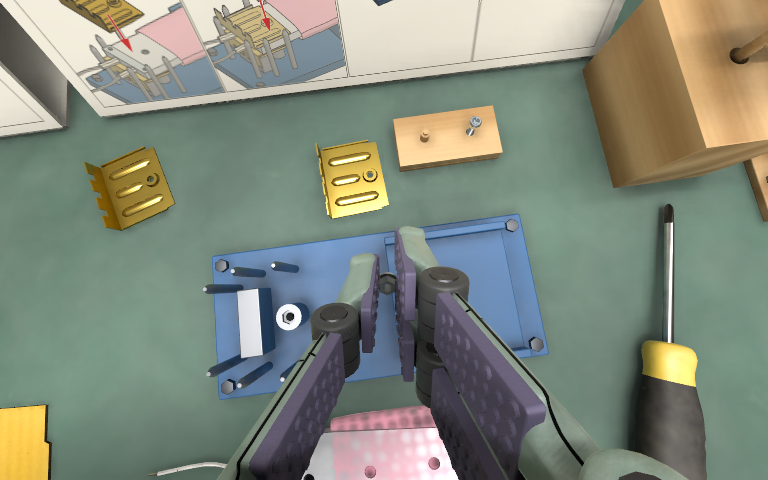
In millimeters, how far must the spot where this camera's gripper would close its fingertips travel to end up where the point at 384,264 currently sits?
92

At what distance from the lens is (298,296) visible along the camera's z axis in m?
0.219

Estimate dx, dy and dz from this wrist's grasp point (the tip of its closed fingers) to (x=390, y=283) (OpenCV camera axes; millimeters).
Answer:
(2, 1, 15)

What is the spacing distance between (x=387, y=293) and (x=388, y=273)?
0.40 inches

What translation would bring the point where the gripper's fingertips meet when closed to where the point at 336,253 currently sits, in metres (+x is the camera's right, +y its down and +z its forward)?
(-0.037, -0.010, 0.094)

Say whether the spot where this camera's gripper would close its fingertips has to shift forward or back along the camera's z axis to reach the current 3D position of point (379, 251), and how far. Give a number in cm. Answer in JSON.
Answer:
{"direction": "forward", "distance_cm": 9.4}

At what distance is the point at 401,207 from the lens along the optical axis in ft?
0.773

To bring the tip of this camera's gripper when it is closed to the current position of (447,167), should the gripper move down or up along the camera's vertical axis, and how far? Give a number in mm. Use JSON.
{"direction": "up", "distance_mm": 79}

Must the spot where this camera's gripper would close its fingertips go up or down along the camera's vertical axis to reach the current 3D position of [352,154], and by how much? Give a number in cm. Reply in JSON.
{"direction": "up", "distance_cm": 9.0}

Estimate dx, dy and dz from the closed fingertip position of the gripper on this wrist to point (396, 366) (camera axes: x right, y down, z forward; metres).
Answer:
(0.007, 0.069, 0.081)

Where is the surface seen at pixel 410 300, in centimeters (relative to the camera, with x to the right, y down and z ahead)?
(0.9, 1.9, 9.5)

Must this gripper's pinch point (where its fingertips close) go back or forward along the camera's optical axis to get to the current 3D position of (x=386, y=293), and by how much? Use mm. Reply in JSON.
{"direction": "forward", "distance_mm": 18}

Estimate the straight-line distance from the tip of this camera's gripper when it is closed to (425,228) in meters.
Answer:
0.104

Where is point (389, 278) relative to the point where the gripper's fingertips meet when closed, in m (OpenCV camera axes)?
(0.001, -0.002, 0.017)

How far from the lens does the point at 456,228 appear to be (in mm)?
194

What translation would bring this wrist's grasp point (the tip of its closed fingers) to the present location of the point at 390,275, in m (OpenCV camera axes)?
(0.002, -0.003, 0.017)

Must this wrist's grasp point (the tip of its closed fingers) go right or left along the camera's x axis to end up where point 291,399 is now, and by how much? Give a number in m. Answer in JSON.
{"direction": "left", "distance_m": 0.022}

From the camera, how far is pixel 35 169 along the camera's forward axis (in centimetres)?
24.7
